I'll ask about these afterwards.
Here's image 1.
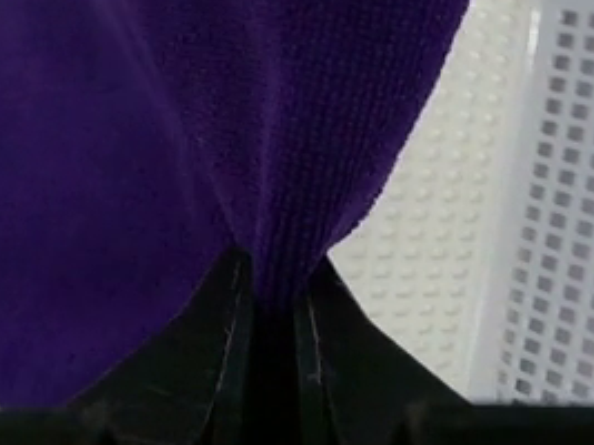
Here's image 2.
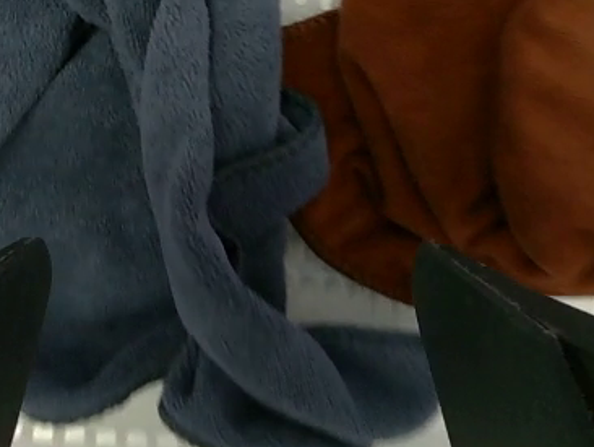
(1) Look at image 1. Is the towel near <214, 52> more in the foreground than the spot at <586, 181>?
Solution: yes
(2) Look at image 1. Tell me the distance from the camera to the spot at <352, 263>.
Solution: Around 404 mm.
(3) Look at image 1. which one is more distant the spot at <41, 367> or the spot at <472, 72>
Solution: The spot at <472, 72> sits farther back.
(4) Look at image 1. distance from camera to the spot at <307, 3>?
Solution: It's 121 mm away.
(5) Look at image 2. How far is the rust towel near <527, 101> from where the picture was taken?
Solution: 195 mm, roughly.
